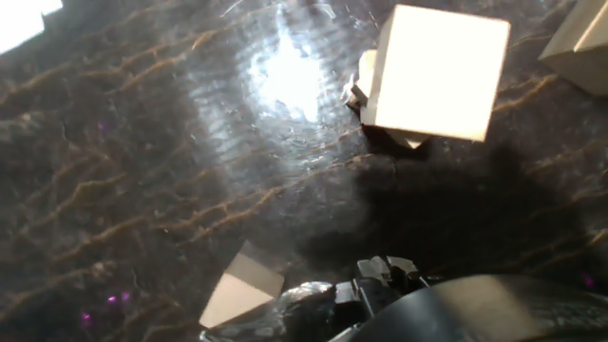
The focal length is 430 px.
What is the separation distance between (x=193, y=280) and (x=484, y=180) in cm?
27.9

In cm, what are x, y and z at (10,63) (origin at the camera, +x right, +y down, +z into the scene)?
(-26.4, -9.8, 38.0)

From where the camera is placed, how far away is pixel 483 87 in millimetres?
180

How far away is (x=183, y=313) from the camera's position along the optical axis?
0.404 m

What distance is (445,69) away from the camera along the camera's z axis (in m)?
0.180

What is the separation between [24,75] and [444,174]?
38.2 centimetres

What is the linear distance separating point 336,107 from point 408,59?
199 mm

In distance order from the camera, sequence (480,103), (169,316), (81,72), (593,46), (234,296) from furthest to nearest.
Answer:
(169,316) → (81,72) → (234,296) → (593,46) → (480,103)

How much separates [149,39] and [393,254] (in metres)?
0.288

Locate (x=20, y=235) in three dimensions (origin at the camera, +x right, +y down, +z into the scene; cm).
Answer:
(-26.8, 5.7, 39.8)

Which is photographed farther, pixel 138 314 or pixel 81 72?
pixel 138 314

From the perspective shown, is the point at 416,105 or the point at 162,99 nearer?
the point at 416,105

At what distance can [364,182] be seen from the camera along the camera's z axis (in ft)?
1.264

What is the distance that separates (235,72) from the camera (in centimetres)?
37.7

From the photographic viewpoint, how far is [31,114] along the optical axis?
38.5cm

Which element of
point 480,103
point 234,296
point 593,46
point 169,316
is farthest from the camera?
point 169,316

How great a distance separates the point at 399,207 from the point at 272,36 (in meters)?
0.188

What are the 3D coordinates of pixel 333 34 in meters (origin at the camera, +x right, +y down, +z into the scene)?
(0.020, -0.120, 0.371)

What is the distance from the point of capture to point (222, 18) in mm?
372

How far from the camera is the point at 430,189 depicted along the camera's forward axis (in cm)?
38.5

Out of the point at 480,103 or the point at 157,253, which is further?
the point at 157,253

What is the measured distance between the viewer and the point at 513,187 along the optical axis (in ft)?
1.255

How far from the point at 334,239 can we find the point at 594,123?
0.247 metres
